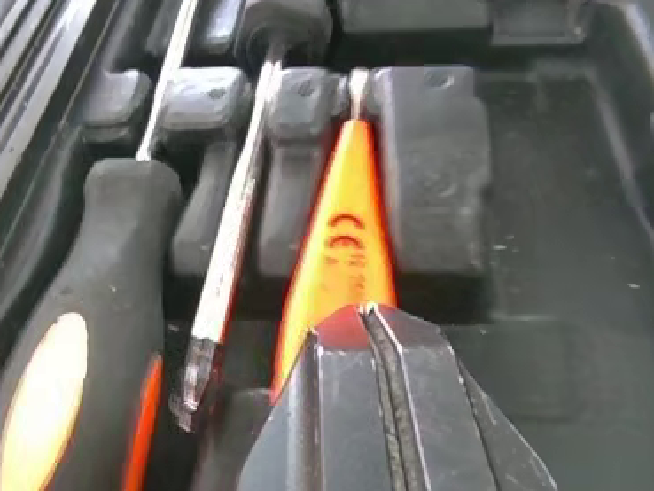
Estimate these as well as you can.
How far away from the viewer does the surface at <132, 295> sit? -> The distance from the camera to the surface at <132, 295> is 0.114 m.
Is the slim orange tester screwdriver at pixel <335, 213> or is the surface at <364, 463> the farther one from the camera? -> Given the slim orange tester screwdriver at pixel <335, 213> and the surface at <364, 463>, the farther one from the lens is the slim orange tester screwdriver at pixel <335, 213>.
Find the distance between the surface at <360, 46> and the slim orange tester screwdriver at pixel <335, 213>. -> The distance separating the surface at <360, 46> and the slim orange tester screwdriver at pixel <335, 213> is roughly 0.057 m.
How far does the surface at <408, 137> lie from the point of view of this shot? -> The distance between the camera and the surface at <408, 137> comes out to 0.131 m.
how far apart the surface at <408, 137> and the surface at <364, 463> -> The distance from the surface at <408, 137> to the surface at <364, 463> is 0.078 m.
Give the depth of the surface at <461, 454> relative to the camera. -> Measured from the camera, the surface at <461, 454> is 0.069 m away.
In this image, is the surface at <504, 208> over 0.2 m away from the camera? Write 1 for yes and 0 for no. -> 0
